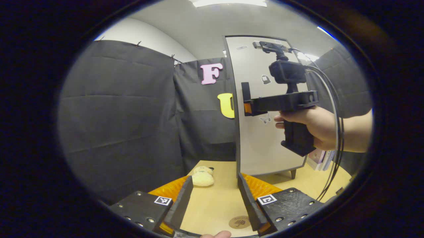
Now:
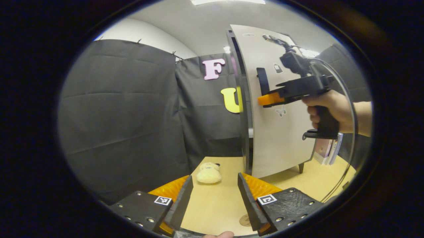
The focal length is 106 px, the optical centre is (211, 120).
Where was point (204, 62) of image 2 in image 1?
[202, 66]
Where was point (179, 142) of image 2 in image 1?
[175, 146]
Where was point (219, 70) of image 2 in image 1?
[216, 75]
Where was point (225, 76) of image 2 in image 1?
[222, 81]
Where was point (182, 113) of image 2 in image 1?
[178, 117]
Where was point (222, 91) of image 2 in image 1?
[218, 96]
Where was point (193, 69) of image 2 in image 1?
[191, 73]
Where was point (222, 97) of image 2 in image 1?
[218, 102]
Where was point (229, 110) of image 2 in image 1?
[225, 115]
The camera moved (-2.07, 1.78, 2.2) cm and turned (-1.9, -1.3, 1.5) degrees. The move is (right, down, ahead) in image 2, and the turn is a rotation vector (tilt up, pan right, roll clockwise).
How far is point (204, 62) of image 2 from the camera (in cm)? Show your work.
In image 1: (202, 66)
Lens distortion: too large to triangulate
Depth ≈ 122.2 cm
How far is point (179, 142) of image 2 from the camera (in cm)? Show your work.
In image 1: (175, 146)
Lens distortion: too large to triangulate
Depth ≈ 111.9 cm
